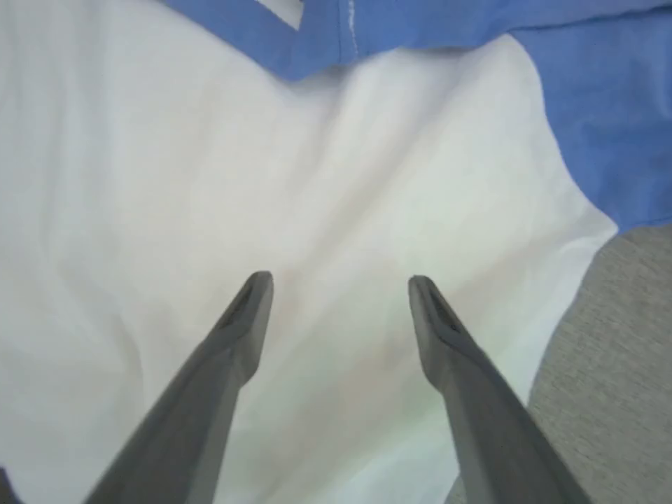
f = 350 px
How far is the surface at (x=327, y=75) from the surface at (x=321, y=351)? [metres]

roughly 0.100m

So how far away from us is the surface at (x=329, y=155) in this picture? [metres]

roughly 0.122m

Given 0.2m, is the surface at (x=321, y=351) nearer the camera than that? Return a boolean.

true

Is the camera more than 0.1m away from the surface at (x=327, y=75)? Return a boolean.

true

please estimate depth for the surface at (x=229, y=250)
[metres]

roughly 0.129m

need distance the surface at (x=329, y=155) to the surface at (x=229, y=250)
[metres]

roughly 0.051m

